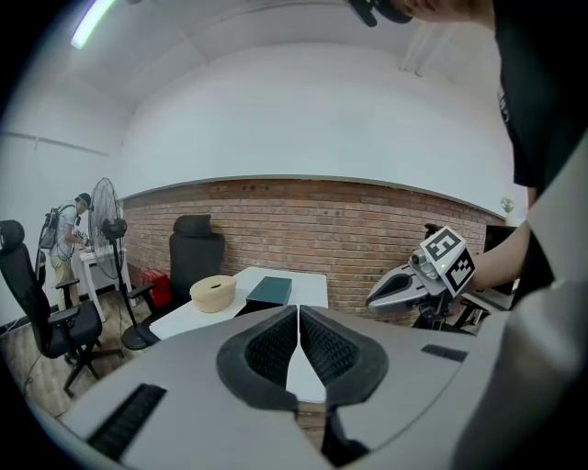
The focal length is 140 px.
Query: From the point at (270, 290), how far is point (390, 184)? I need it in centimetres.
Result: 102.2 cm
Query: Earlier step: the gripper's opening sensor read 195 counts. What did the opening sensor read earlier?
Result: 195 counts
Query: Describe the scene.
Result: A wide fisheye view shows a room with a brick lower wall, a white upper wall, office chairs and a standing fan. A white table holds a round beige container and a dark green box. A person with a backpack stands at the left, and another person's arm is at the right near a second gripper with square markers.
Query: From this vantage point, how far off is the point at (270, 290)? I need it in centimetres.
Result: 58.9 cm
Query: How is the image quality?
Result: It is a brightly lit fisheye image with strong distortion and dark corners.
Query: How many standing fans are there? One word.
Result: One
